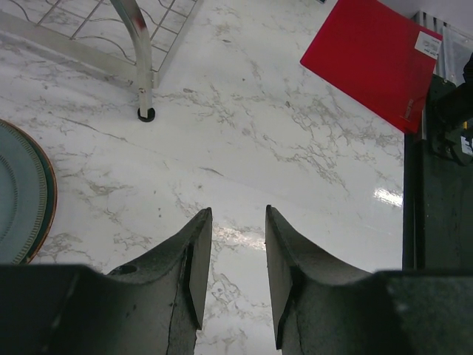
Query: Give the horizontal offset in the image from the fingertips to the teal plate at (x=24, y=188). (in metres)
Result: 0.224 metres to the left.
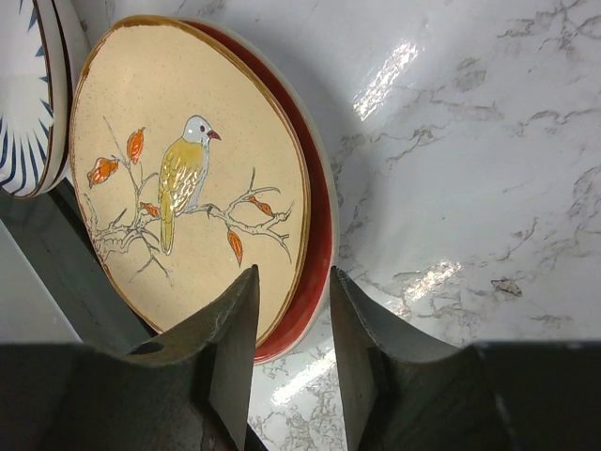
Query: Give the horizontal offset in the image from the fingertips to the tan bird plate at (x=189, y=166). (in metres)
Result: 0.063 metres to the left.
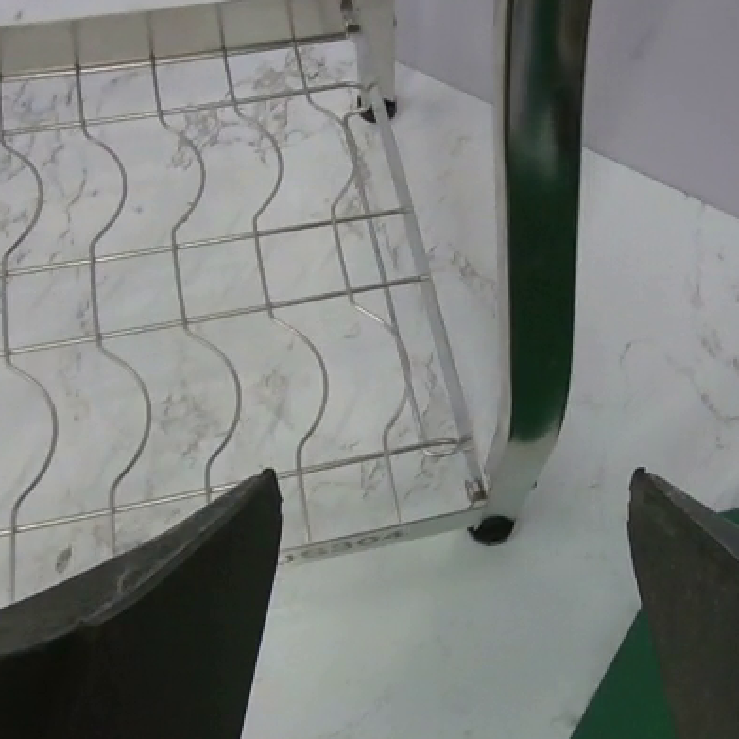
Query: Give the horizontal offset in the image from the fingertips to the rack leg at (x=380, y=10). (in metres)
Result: 0.038 metres to the left.
